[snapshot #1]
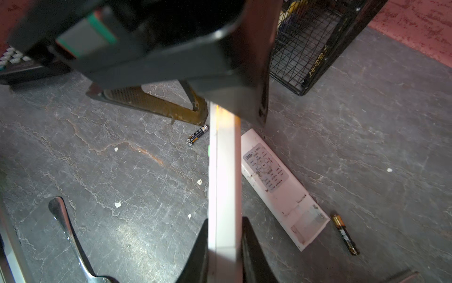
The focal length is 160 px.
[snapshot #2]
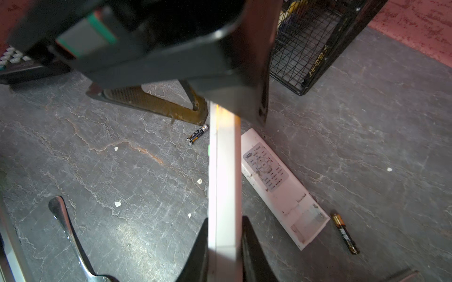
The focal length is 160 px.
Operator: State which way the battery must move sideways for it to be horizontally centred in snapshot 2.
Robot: Left.
